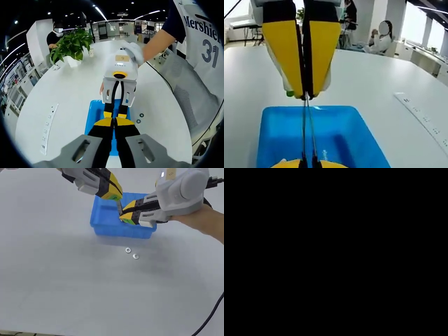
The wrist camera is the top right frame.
What's the z-distance of pixel x=290, y=107 from the camera? Answer in a sentence.
I'd estimate 0.162 metres.
Depth reading at the container located at x=357, y=140? Answer in a sentence.
That's 0.169 metres.
Let me know the depth of pixel x=393, y=49. Tell me briefly.
Roughly 3.834 metres.
Not the pixel distance, the real one: how far is pixel x=380, y=40 from the container located at x=357, y=140? Tell me briefly.
Best guess: 2.063 metres.
what depth is pixel x=380, y=40 at
Tell me briefly.
Around 1.992 metres.
What margin of depth does pixel x=359, y=12 have over pixel x=238, y=152? Tell me briefly.
3.808 metres, approximately.
From the camera's viewpoint, is pixel x=397, y=69 closer in than pixel x=240, y=91? (Y/N)
N
How far off is pixel x=240, y=91 from pixel x=393, y=49? Tell me briefly.
Estimated: 4.187 metres.
